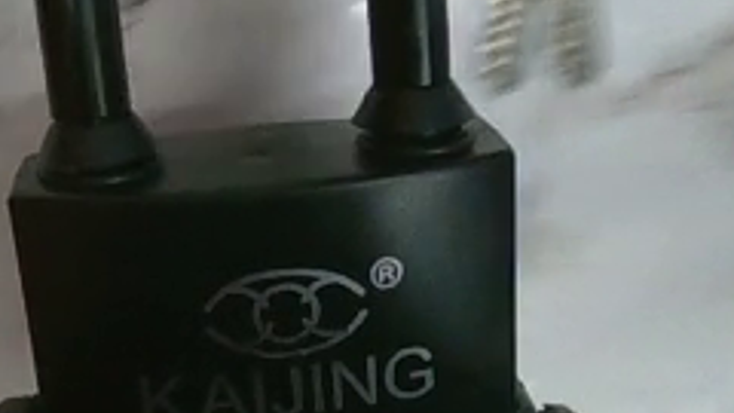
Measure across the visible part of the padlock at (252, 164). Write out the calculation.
Real span ≈ 5.1 cm
Edges: (14, 189), (501, 138)
Apparent span = √((501 - 14)² + (189 - 138)²) = 490 px
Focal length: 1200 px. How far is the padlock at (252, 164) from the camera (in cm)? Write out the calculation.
Distance from the camera = focal length × real span / apparent span = 1200 × 5.1 / 490 = 12.5 cm
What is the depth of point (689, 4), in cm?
17.0
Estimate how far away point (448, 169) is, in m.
0.122
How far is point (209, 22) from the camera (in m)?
0.156
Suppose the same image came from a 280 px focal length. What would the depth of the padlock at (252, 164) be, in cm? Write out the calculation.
Distance from the camera = focal length × real span / apparent span = 280 × 5.1 / 490 = 2.9 cm
